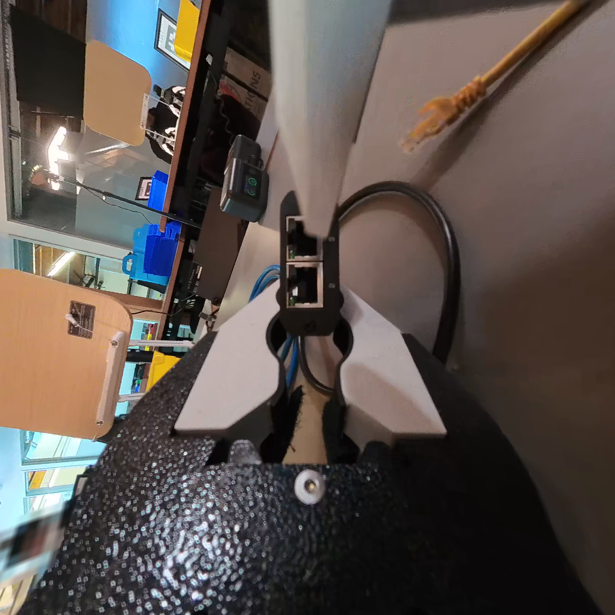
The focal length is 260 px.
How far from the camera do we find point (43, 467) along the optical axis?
480.2cm

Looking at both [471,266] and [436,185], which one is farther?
[436,185]

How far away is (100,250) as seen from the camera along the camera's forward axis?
340.8 cm

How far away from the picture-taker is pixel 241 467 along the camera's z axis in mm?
52

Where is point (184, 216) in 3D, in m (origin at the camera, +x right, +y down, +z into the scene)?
(-0.751, -0.559, 1.582)

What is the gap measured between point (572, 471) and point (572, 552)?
0.02 meters

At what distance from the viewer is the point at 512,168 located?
0.352 ft

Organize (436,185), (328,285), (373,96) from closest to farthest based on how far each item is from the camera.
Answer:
(328,285) → (436,185) → (373,96)

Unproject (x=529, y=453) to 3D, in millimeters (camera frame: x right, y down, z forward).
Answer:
(74, 49, 86)

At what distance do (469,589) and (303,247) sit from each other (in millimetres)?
89

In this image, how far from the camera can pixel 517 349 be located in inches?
3.71

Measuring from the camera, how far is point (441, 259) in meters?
0.13

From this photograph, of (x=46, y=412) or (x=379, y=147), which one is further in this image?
(x=46, y=412)

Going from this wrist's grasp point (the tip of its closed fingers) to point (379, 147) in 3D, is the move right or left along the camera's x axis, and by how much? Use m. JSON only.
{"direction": "right", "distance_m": 0.051}

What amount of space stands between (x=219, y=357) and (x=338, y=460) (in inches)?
4.56

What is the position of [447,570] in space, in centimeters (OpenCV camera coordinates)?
(2.2, 4.1, 4.0)

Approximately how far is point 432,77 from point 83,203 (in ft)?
13.92

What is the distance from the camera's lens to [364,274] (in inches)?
6.85

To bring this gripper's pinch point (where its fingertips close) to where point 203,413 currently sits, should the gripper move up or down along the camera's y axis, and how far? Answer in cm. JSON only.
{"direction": "down", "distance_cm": 4.4}

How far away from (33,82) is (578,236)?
171.4 cm

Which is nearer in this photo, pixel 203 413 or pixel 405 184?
pixel 203 413

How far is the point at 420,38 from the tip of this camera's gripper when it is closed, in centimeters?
17.7

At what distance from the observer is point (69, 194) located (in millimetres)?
3087

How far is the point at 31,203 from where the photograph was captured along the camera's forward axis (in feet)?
9.91

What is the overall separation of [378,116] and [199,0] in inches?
154.52

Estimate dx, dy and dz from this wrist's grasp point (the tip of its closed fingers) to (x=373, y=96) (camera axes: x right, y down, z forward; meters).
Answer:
(0.052, -0.150, 0.053)

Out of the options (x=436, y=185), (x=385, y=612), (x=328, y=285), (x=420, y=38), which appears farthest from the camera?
(x=420, y=38)
